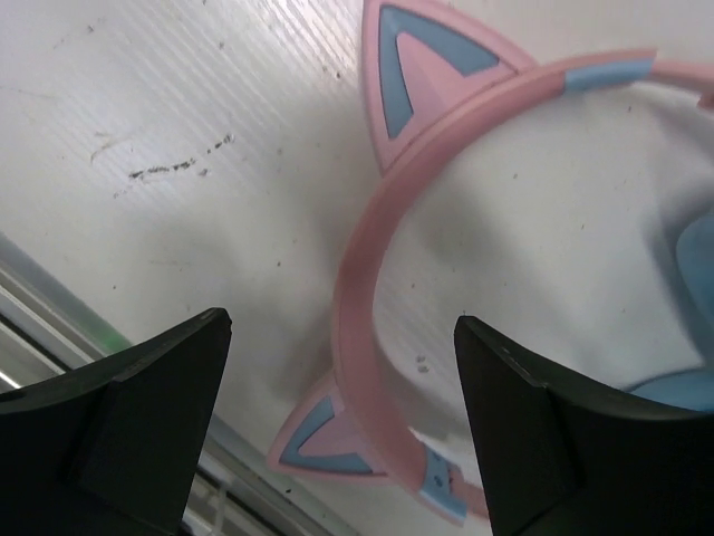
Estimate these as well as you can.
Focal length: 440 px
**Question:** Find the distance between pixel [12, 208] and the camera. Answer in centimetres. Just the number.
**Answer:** 15.8

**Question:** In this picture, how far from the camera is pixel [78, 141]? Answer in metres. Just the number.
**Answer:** 0.151

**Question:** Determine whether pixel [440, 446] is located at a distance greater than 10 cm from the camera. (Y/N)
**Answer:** Y

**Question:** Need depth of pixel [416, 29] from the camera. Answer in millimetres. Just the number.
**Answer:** 125

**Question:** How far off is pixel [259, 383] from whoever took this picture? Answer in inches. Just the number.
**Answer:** 7.3

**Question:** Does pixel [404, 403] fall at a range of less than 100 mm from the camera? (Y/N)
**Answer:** N

